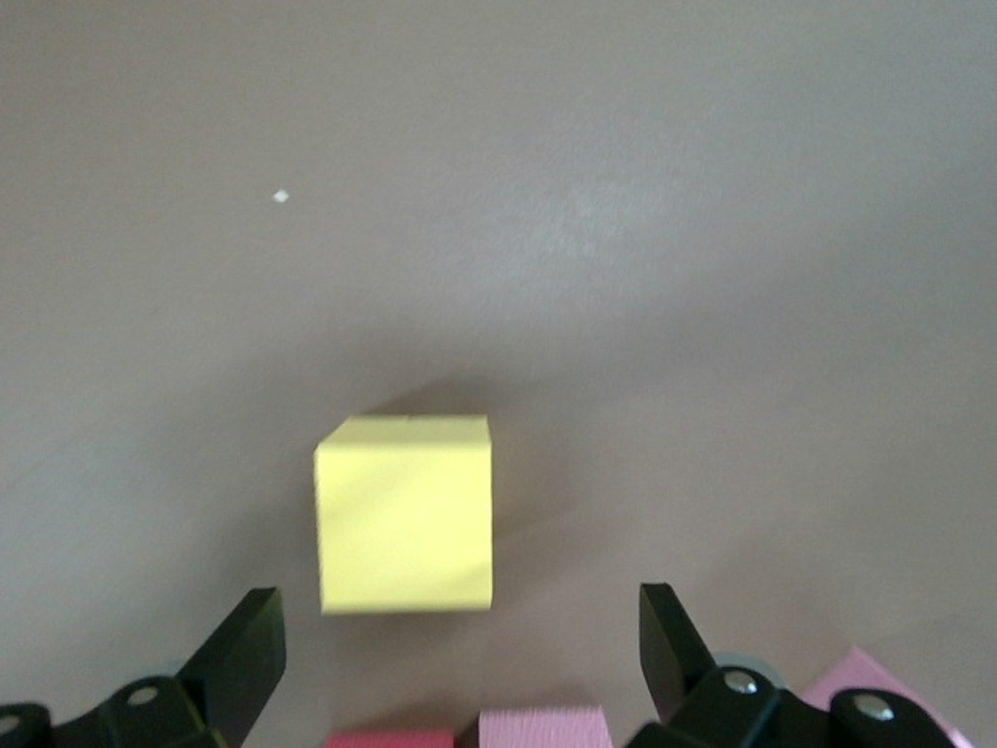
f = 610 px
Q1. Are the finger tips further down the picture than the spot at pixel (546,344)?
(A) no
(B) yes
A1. B

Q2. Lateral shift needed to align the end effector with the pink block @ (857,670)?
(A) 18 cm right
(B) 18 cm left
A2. A

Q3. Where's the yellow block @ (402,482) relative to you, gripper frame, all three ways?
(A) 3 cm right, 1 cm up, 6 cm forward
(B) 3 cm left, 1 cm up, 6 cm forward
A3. B

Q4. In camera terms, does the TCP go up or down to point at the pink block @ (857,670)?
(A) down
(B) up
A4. A

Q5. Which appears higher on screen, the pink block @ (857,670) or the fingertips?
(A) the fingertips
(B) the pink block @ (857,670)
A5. A

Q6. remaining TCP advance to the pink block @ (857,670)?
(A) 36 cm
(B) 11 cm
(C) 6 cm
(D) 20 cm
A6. B

